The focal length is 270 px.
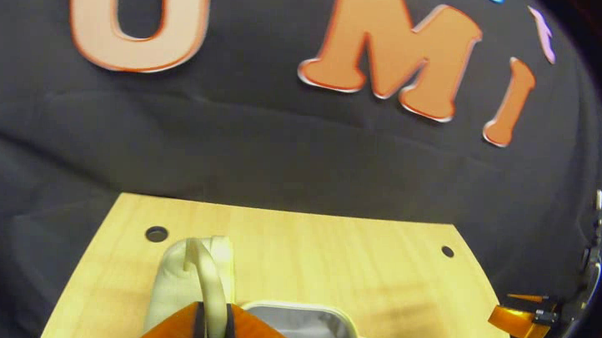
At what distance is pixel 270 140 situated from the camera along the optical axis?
0.533 m

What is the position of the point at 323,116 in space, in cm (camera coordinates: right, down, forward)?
(4.8, -11.2, 50.6)

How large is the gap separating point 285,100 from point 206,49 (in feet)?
0.564

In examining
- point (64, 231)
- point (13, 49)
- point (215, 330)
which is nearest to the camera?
point (215, 330)

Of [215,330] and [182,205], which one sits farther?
[182,205]

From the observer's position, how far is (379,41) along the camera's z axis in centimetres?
40.6

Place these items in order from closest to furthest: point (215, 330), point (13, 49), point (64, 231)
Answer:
point (215, 330)
point (13, 49)
point (64, 231)

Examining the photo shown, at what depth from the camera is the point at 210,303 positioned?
0.358ft

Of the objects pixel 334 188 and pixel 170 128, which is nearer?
pixel 170 128

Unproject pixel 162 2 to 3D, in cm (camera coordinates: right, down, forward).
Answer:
(-18.5, -31.4, 30.5)

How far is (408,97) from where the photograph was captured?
1.620ft

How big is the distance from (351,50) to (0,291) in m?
1.159

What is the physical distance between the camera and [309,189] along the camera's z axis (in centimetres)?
63.8

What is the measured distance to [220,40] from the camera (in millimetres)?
377

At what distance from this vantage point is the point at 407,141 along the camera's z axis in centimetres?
57.8

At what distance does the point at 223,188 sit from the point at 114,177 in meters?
0.263

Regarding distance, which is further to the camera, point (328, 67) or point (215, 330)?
point (328, 67)

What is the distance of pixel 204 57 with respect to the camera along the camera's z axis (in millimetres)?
392

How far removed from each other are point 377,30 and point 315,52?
0.124m

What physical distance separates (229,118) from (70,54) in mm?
344

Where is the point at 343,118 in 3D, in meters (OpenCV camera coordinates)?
(0.088, -0.111, 0.515)

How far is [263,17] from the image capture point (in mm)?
360

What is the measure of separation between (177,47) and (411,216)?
77.8cm
